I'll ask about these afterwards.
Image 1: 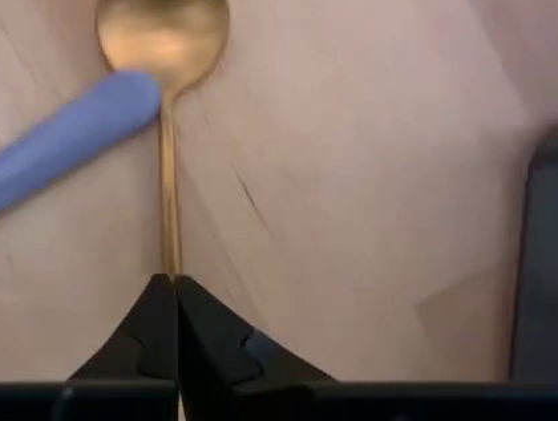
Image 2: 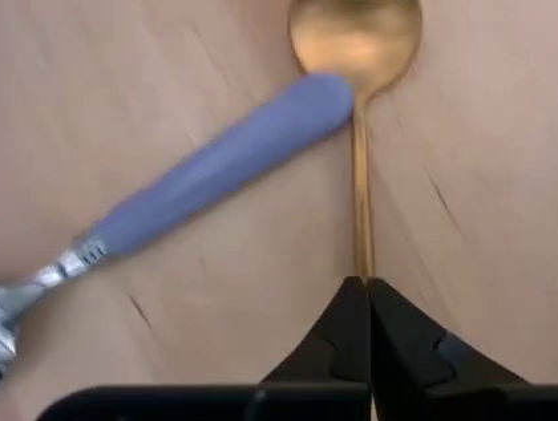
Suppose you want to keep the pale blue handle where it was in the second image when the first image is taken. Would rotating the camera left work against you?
no

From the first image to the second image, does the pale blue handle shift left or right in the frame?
right

